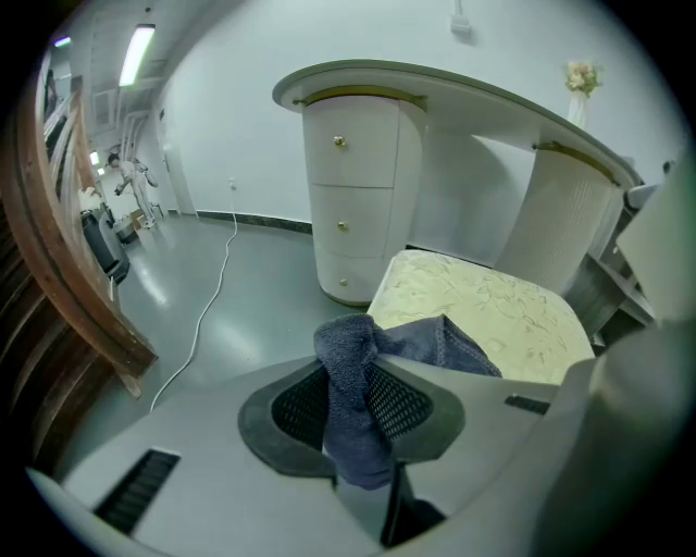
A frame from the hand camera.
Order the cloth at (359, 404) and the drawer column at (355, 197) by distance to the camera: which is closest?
Pretty sure it's the cloth.
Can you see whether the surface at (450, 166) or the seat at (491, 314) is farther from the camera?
Farther: the surface at (450, 166)
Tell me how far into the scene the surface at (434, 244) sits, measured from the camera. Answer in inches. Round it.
Roughly 35 in from the viewpoint.
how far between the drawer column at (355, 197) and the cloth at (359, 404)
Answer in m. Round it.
Straight line: 0.43 m.
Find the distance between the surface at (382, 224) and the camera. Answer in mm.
Looks like 465 mm.
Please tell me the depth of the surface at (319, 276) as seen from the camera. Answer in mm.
Looks like 724 mm.
